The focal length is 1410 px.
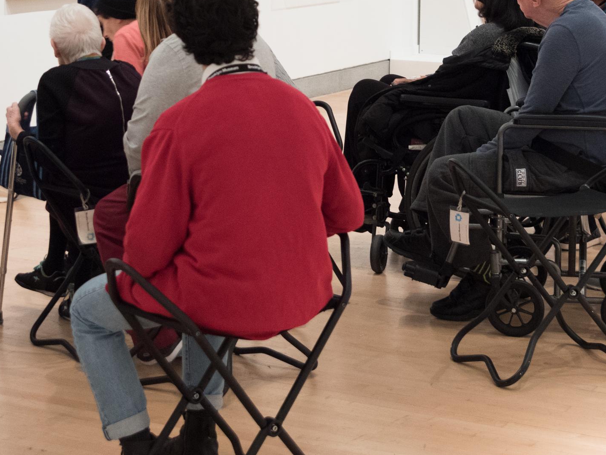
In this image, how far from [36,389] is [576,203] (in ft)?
6.06

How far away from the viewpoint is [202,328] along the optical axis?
10.8ft

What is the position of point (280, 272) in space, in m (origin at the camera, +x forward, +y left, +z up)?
(3.24, 0.05, -0.10)

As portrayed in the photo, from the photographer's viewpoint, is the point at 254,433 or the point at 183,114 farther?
the point at 254,433

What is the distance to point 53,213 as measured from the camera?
4.77 metres

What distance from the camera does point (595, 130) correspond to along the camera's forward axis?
188 inches

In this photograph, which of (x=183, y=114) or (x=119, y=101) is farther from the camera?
(x=119, y=101)

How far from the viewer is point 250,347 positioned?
15.4 ft

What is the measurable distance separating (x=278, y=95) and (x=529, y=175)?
1.82 meters

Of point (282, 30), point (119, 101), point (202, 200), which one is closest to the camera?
point (202, 200)

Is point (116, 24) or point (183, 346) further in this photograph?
point (116, 24)

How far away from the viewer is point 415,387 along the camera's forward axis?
458 cm

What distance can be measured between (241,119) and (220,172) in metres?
0.13

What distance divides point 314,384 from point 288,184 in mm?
1484

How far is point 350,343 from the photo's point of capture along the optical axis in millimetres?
5032

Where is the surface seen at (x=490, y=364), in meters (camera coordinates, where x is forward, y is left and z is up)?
(4.68, -0.60, -0.44)

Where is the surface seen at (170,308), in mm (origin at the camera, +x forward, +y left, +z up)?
(3206, 299, -182)

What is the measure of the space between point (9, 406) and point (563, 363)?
1.85 m

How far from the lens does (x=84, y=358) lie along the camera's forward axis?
3.48m

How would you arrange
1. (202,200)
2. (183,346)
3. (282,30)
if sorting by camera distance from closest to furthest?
(202,200) < (183,346) < (282,30)

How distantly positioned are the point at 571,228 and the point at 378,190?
30.0 inches

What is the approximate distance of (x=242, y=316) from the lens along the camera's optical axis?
323 cm

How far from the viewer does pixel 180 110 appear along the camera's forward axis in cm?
322
